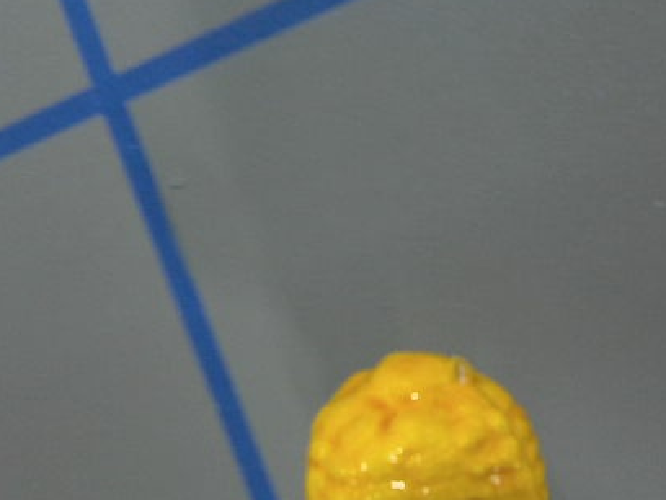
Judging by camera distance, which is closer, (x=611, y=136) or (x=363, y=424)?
(x=363, y=424)

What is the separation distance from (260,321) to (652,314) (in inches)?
5.01

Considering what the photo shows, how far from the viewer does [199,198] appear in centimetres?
26.1

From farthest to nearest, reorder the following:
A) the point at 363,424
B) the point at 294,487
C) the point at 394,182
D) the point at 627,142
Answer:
the point at 294,487
the point at 394,182
the point at 627,142
the point at 363,424

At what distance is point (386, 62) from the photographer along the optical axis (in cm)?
23.7

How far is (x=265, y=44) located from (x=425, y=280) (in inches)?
3.68

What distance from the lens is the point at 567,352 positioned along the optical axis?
237 millimetres

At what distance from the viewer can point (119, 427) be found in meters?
0.285

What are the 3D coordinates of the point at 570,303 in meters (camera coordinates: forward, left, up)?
(0.235, -0.074, -0.017)

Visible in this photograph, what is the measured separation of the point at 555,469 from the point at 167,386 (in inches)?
5.38

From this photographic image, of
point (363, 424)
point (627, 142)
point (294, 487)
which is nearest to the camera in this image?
point (363, 424)

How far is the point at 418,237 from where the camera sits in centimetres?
24.4

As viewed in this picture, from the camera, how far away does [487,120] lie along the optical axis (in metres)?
0.232

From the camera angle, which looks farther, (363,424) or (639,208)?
(639,208)

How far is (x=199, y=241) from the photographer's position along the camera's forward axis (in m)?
0.264

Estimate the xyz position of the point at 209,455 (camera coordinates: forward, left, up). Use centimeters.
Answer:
(27.7, 4.4, -7.3)

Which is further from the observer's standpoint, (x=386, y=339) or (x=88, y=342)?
(x=88, y=342)

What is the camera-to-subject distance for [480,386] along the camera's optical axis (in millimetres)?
172

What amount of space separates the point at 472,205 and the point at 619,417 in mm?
81

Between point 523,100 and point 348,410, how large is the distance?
0.114 m

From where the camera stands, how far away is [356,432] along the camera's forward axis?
16.6 centimetres

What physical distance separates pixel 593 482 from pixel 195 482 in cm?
13.8

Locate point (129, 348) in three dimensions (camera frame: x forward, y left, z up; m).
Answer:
(0.278, 0.073, -0.035)
